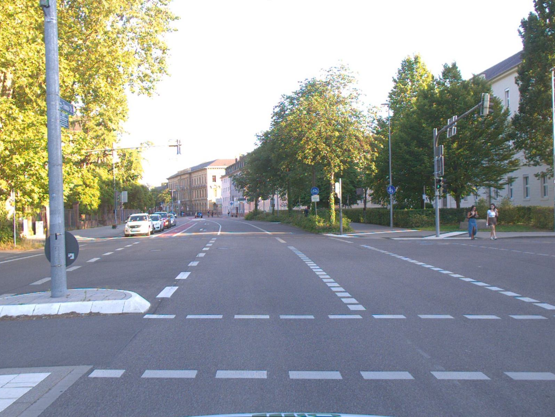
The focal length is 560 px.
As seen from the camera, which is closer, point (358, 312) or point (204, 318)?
point (204, 318)

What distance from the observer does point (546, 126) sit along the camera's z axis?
113 feet

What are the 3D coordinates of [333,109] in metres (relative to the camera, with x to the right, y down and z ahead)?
(3.42, -5.75, 34.35)

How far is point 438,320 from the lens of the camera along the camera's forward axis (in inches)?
313

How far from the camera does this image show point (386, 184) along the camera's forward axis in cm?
4929

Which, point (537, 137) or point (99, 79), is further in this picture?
point (537, 137)

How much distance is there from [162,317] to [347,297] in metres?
3.54

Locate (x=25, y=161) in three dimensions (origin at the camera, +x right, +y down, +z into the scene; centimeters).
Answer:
(-1291, -231, 2850)

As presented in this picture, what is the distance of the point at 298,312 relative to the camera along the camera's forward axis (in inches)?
338

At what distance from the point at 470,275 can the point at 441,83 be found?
31.8 m

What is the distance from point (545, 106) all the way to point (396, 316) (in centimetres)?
3114

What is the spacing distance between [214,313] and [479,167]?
39.8 m

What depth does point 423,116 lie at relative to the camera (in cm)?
4048

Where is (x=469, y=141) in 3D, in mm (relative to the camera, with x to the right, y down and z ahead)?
(13017, -4278, 38125)

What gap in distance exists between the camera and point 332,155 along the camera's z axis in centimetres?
3614

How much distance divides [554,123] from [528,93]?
2.94m

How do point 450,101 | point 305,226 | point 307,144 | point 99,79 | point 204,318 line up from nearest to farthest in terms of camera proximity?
1. point 204,318
2. point 99,79
3. point 307,144
4. point 450,101
5. point 305,226

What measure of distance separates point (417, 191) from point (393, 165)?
3096 mm

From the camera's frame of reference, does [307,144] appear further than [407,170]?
No

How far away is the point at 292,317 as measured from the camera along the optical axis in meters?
8.18

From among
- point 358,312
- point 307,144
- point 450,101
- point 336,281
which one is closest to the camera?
point 358,312

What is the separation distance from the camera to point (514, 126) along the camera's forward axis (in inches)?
1526

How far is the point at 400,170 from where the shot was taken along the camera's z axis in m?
41.8
